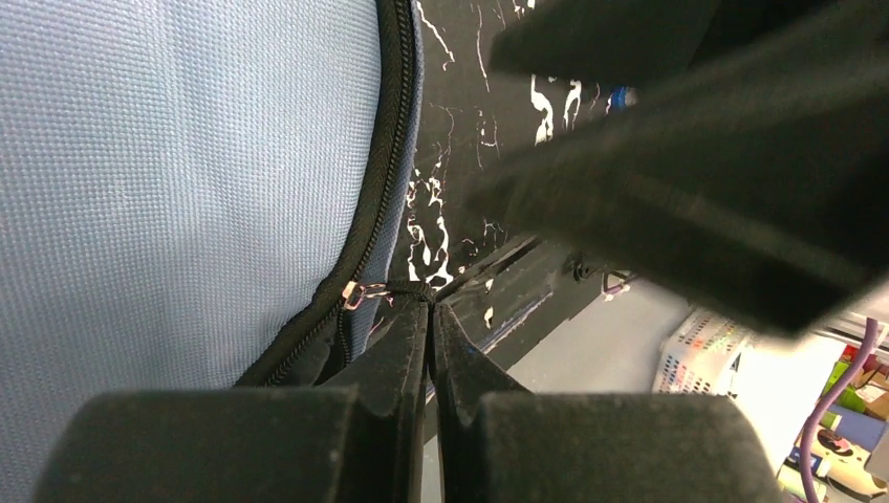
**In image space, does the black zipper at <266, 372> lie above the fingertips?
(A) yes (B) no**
B

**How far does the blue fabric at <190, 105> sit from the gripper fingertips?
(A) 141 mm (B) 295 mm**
A

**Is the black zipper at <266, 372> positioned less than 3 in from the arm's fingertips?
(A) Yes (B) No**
B

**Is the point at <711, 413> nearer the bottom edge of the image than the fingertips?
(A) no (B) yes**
B

